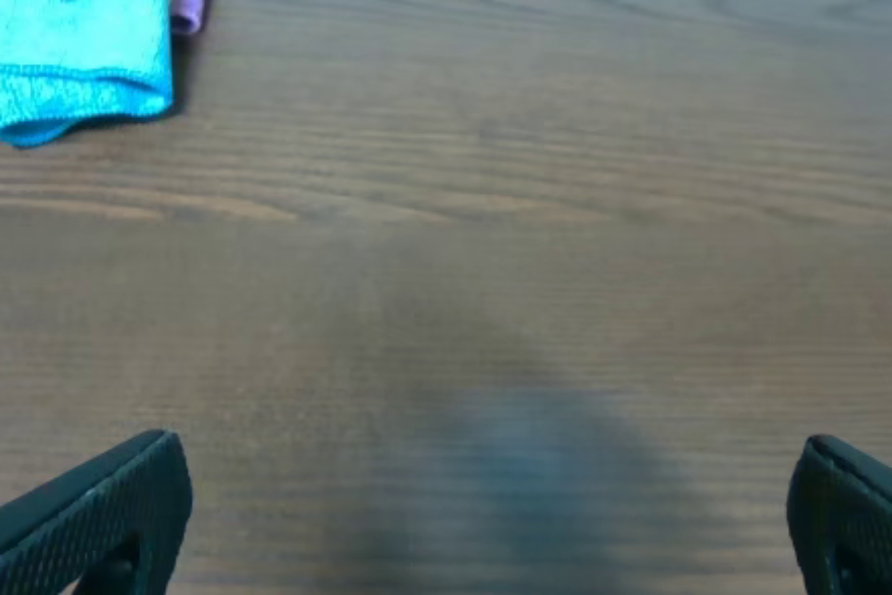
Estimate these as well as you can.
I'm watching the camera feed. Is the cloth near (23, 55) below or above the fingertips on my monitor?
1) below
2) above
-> 2) above
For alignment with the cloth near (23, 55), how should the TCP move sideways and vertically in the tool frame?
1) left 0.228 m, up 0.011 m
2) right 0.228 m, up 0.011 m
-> 1) left 0.228 m, up 0.011 m
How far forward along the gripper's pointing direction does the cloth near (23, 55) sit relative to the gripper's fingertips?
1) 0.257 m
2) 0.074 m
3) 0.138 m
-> 1) 0.257 m
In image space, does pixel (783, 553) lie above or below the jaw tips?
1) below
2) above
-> 1) below
